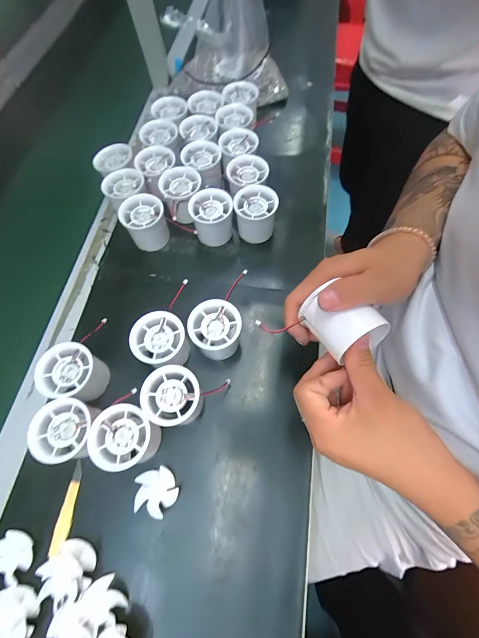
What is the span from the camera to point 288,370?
0.357 meters

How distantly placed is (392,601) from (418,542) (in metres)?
0.328

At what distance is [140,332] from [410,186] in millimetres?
352

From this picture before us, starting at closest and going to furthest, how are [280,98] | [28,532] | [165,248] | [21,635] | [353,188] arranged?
[21,635] → [28,532] → [165,248] → [280,98] → [353,188]

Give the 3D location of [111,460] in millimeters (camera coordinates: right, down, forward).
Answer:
(-117, 129, 273)

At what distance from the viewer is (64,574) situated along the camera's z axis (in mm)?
263

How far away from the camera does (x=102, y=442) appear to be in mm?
281

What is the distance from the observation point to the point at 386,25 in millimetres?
453

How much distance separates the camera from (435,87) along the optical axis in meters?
0.451

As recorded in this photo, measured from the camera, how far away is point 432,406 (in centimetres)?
28.1

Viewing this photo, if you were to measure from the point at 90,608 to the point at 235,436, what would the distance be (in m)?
0.187

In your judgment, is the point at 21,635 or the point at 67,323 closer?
the point at 21,635

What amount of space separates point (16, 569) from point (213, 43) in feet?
2.449

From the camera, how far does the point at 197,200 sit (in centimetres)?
38.9

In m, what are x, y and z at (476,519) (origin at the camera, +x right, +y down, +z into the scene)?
(0.158, 0.134, 0.200)

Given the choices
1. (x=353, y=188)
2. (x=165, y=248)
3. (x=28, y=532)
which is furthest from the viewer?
(x=353, y=188)

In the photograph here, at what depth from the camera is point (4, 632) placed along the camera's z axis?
24.8 centimetres

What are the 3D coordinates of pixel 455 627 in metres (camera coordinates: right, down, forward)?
(0.366, 0.526, 0.509)

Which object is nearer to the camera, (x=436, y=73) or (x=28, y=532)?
(x=28, y=532)

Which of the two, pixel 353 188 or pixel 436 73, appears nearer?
pixel 436 73

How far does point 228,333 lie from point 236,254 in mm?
137

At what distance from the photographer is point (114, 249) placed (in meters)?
0.410

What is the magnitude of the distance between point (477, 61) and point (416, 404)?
47.9cm
